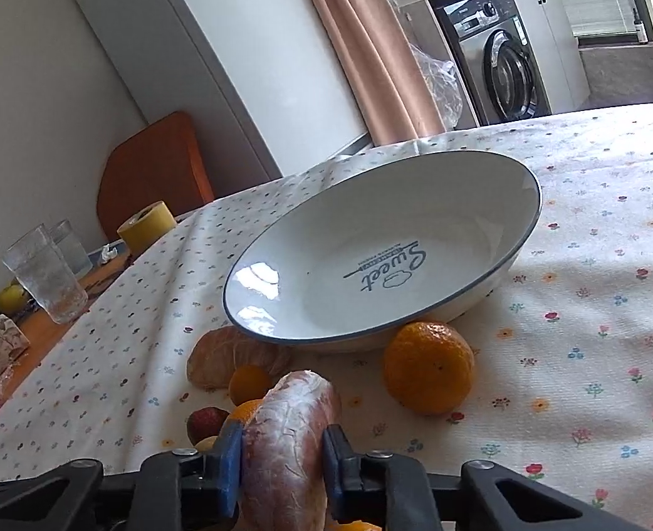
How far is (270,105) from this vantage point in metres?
1.057

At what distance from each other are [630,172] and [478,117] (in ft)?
4.608

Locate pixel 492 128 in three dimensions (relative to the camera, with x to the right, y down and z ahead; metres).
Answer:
(0.173, -0.145, 0.452)

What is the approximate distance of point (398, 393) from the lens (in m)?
0.185

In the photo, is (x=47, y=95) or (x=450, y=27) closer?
(x=47, y=95)

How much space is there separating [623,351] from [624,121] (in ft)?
0.942

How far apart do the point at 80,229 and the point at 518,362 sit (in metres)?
1.373

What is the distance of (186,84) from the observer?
1.100 m

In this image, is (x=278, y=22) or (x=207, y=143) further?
(x=207, y=143)

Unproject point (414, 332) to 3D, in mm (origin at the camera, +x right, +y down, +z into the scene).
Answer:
(35, 26, 183)

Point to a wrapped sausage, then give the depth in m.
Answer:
[287,463], 0.108 m

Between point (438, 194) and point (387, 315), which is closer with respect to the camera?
point (387, 315)

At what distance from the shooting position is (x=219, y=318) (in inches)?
13.76

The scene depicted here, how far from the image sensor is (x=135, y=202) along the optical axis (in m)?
1.255

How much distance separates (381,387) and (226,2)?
3.413 ft

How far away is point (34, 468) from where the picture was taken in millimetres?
276

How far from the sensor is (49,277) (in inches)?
20.52

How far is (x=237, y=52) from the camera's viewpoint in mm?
990
